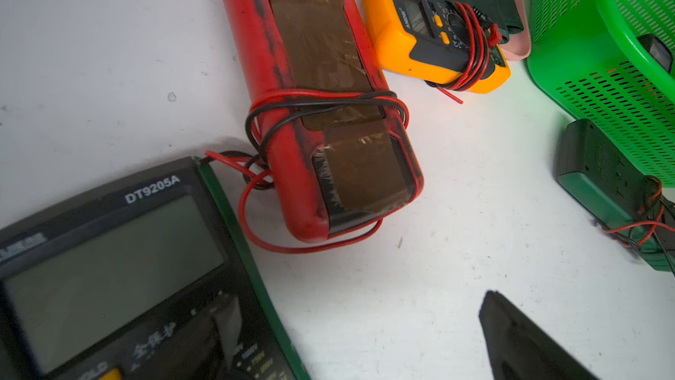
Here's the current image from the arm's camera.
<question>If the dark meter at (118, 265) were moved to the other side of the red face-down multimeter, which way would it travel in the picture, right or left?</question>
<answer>right</answer>
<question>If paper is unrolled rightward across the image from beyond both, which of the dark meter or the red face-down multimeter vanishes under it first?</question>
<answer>the dark meter</answer>
